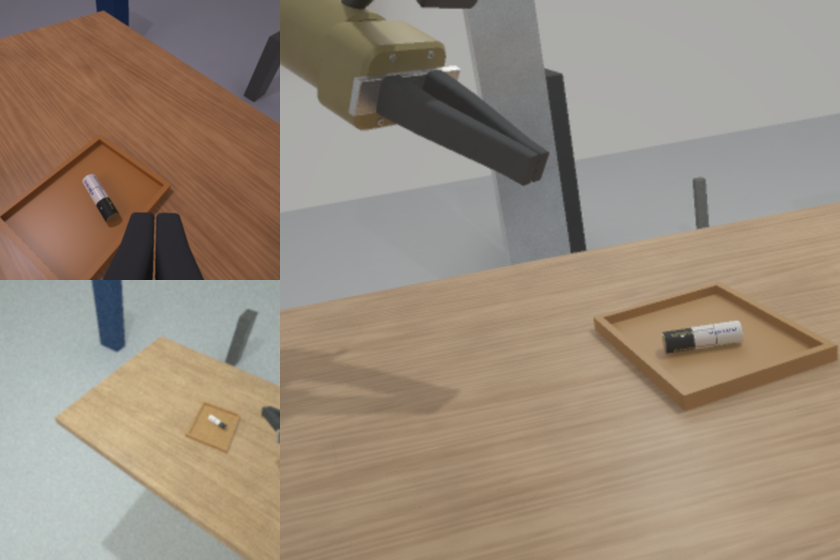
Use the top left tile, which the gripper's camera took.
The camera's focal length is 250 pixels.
the tray near 73,217 forward separation from the fingertips along the tool axis: 11.1cm
the battery near 100,198 left-right relation to gripper: left
forward gap from the fingertips along the tool axis to the battery near 100,198: 11.7cm
